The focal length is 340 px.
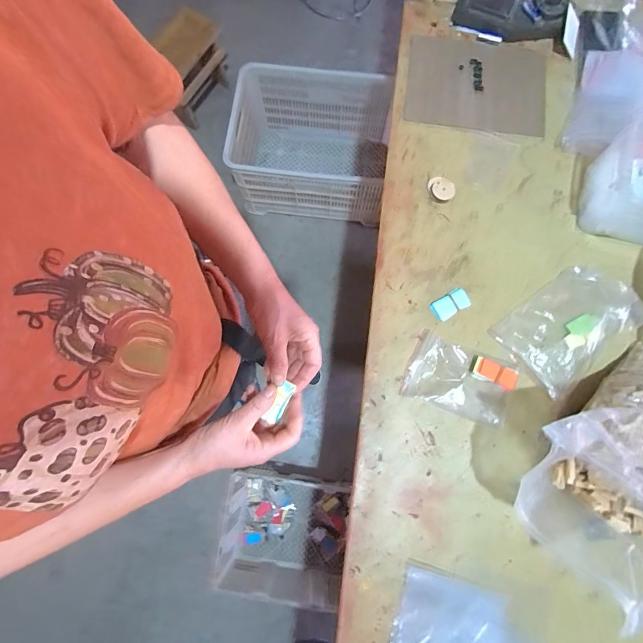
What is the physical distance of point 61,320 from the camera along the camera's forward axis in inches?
7.34

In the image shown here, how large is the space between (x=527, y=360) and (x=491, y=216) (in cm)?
27.8

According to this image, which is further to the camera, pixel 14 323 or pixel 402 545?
pixel 402 545

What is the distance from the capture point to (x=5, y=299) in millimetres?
160

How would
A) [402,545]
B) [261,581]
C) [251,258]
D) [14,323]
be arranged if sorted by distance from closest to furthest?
1. [14,323]
2. [251,258]
3. [402,545]
4. [261,581]

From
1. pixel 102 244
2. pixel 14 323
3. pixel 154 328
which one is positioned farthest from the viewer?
pixel 154 328

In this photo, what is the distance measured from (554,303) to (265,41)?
2004 mm

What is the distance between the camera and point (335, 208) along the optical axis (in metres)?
1.36

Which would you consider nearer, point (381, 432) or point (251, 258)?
point (251, 258)

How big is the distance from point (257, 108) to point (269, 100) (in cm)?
7.6

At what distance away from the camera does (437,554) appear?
1.771 ft

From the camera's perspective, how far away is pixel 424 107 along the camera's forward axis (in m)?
0.71

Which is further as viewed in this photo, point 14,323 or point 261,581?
point 261,581

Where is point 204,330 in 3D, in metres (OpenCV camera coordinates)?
(-0.114, 0.009, 0.331)

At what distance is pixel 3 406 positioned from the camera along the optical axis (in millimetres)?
174

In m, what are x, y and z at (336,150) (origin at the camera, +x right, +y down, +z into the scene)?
(0.066, -0.758, 1.513)

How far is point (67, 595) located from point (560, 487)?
1.71 metres

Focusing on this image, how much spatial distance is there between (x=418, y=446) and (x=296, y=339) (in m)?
0.32

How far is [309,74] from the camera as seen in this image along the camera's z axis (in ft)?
4.05

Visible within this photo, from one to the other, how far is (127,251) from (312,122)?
58.43 inches

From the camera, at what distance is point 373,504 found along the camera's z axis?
55.1 cm

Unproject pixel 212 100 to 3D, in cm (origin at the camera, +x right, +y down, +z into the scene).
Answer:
(-49.3, -100.1, 154.4)

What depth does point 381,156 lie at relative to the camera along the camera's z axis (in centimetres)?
152.5
